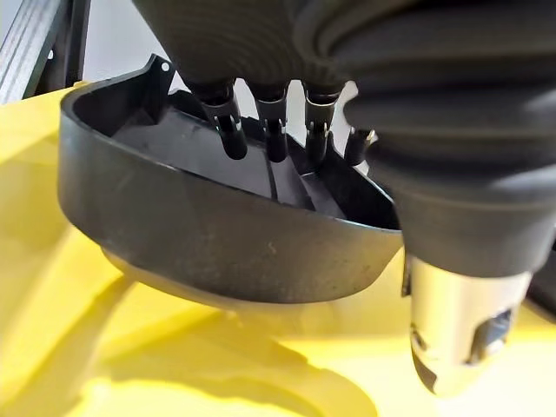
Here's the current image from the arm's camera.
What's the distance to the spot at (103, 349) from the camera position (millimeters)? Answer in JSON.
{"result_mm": 106}
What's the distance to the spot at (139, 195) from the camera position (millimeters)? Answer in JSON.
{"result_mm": 83}
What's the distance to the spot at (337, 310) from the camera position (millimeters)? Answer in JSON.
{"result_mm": 155}
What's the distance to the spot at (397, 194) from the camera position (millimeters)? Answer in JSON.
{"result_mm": 61}
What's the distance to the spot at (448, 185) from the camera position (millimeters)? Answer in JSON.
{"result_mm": 51}
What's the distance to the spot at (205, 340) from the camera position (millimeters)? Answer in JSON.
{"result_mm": 120}
